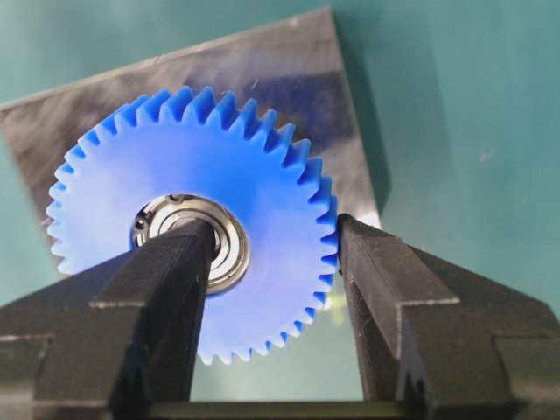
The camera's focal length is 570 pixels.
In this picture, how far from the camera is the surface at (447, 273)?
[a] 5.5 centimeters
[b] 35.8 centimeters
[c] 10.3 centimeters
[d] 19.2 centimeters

[c]

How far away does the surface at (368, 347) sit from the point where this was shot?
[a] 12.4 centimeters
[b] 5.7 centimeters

[a]

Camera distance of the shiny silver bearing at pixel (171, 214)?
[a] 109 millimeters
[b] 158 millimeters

[b]

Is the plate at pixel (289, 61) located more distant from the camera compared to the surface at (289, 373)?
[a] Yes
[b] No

[b]

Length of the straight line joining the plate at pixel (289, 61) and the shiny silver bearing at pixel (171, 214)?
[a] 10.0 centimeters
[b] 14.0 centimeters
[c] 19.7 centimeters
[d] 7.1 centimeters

[a]

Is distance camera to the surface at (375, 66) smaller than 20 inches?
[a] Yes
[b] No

[a]

